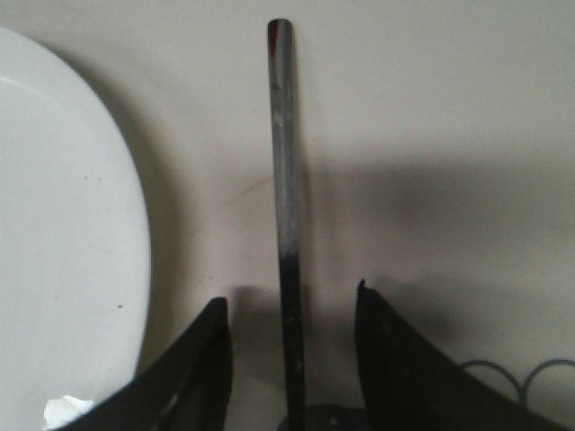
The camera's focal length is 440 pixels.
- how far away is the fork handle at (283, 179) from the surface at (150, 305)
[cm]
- around 5.8cm
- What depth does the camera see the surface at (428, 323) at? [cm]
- around 12.9cm
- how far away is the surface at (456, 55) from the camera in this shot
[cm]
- around 15.0cm
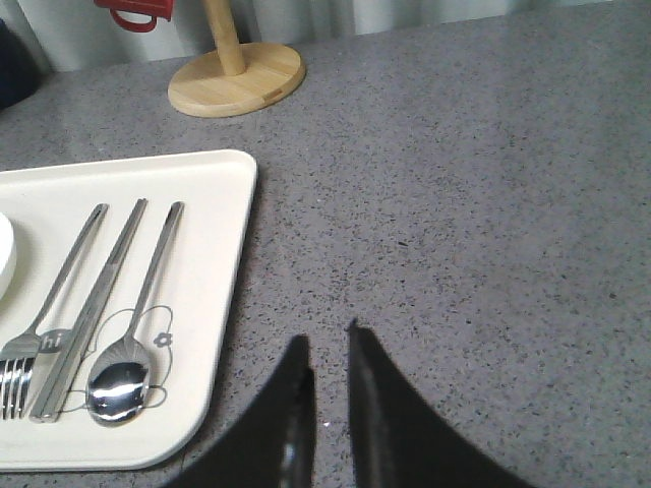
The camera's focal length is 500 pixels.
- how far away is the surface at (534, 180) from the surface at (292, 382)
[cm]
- around 32.9cm
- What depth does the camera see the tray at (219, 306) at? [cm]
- around 30.8cm
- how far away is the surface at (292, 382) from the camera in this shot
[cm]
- around 8.9cm
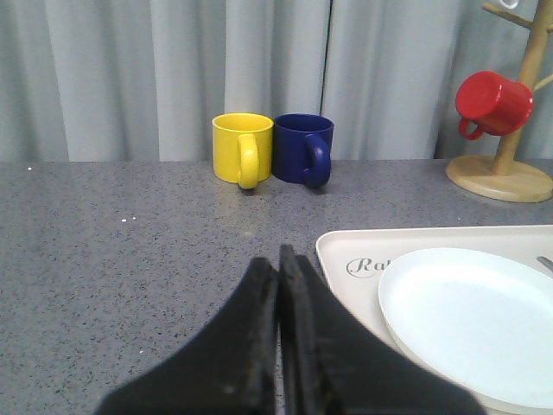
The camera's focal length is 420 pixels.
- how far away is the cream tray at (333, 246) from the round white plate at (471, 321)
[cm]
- around 15.4cm
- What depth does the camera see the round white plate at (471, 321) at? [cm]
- around 37.5cm
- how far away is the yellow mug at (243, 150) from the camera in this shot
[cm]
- around 55.9cm
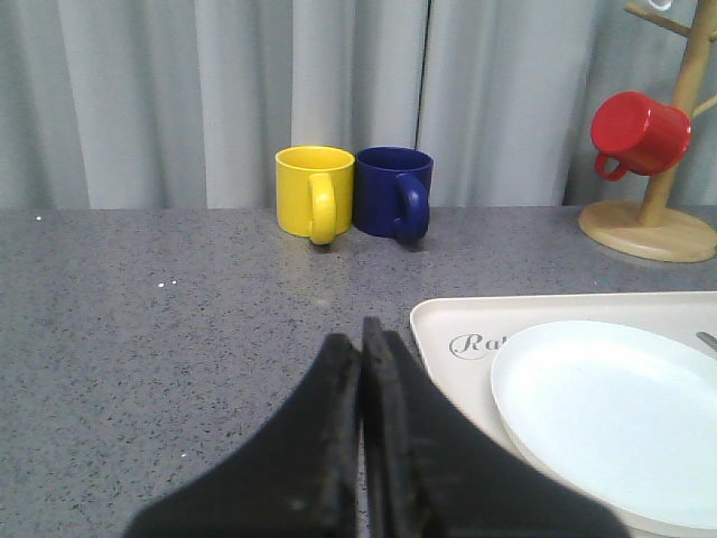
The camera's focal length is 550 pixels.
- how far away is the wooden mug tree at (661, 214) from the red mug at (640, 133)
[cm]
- around 15.0cm
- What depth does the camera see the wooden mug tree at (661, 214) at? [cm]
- around 63.8cm
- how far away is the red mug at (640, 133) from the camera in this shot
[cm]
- around 53.2cm
